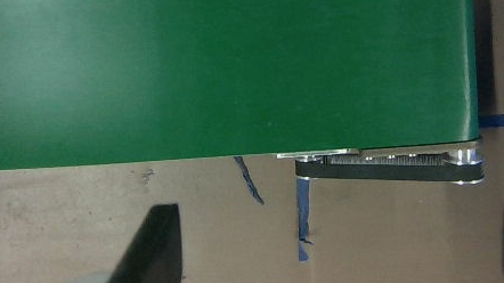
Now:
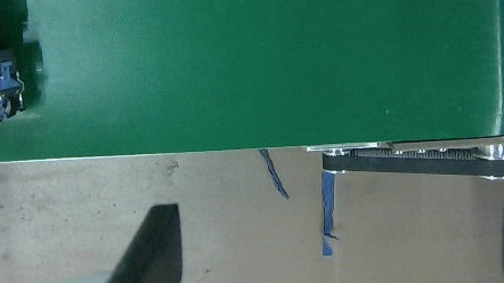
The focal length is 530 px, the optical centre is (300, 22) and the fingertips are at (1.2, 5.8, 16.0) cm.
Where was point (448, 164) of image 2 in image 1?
[418, 170]
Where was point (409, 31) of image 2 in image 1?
[379, 38]
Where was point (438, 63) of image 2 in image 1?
[407, 69]
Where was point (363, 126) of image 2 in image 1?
[333, 133]
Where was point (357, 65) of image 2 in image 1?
[328, 73]
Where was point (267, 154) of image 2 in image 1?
[242, 161]
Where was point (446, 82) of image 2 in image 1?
[415, 89]
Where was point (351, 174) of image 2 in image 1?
[325, 180]
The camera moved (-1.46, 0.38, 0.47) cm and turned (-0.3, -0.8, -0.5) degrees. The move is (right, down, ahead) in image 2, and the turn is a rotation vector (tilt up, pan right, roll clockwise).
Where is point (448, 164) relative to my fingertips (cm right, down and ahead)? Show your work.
Match in image 1: (418, 170)
Lens distortion: small
Without the rotation = (418, 170) rotated by (0.3, 0.8, 0.5) degrees = (424, 169)
Shift in x = 424 - 448 = -24 px
Pixels from centre = 424 - 300 = 124 px
Depth = (focal length * move right - pixels from centre * move ahead) / shift = (530 * (-1.46) - 124 * 0.47) / (-24) = (-773.8 - 58.28) / (-24) = -832.08 / (-24) = 34.7 cm
Right of the camera = (x - centre x) * depth / focal length = (448 - 300) * 34.7 / 530 = 9.7 cm
Down from the camera = (y - centre y) * depth / focal length = (164 - 22) * 34.7 / 530 = 9.3 cm
From the fingertips = (right, down, depth) - fingertips = (9.7, 9.3, 34.7) - (1.2, 5.8, 16.0) = (8.5, 3.5, 18.7) cm
Between the fingers? no
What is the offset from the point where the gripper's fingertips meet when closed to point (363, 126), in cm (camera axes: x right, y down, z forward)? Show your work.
Match in image 1: (333, 133)
Lens distortion: small
Without the rotation = (333, 133) rotated by (0.3, 0.8, 0.5) degrees = (339, 131)
Shift in x = 339 - 363 = -24 px
Pixels from centre = 339 - 300 = 39 px
Depth = (focal length * move right - pixels from centre * move ahead) / shift = (530 * (-1.46) - 39 * 0.47) / (-24) = (-773.8 - 18.33) / (-24) = -792.13 / (-24) = 33.0 cm
Right of the camera = (x - centre x) * depth / focal length = (363 - 300) * 33.0 / 530 = 3.9 cm
Down from the camera = (y - centre y) * depth / focal length = (126 - 22) * 33.0 / 530 = 6.5 cm
From the fingertips = (right, down, depth) - fingertips = (3.9, 6.5, 33.0) - (1.2, 5.8, 16.0) = (2.7, 0.7, 17.0) cm
Between the fingers? no
